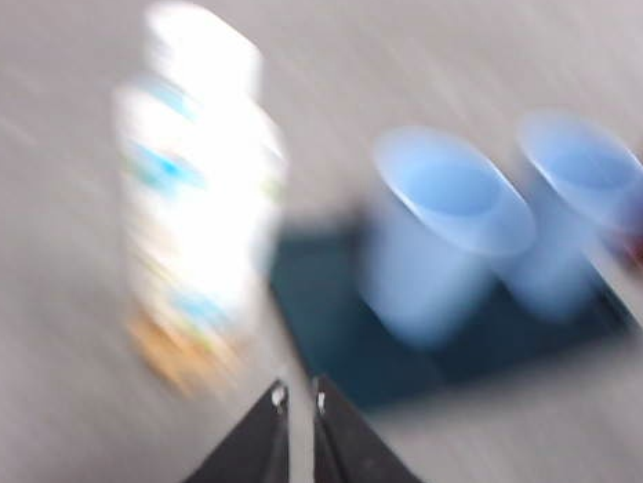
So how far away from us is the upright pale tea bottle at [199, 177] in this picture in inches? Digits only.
10.1
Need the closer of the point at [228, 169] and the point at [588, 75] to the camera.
point at [228, 169]
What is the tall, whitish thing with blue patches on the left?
It looks like a bottle, though it is quite blurry.
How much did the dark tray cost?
Can't tell from the photo.
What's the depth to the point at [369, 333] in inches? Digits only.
17.3
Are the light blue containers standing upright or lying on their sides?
They are standing upright with their openings facing up.
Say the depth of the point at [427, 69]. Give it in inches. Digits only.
28.5
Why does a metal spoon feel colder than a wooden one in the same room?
Metal conducts heat away from your hand faster than wood does, so it feels colder.
